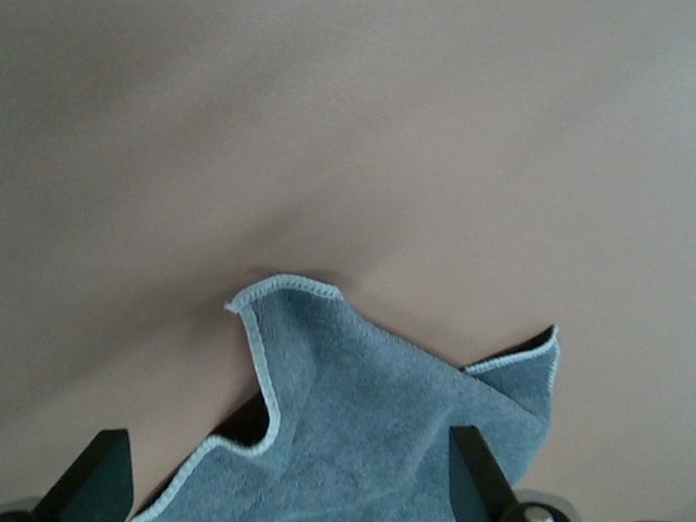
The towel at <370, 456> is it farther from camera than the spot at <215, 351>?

yes

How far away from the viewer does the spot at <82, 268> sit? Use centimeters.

19.3 centimeters

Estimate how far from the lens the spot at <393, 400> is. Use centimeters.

27.9 centimeters

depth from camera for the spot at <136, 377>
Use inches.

9.0 inches

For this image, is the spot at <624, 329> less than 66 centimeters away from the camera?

yes

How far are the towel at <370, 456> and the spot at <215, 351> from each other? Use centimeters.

11.1 centimeters

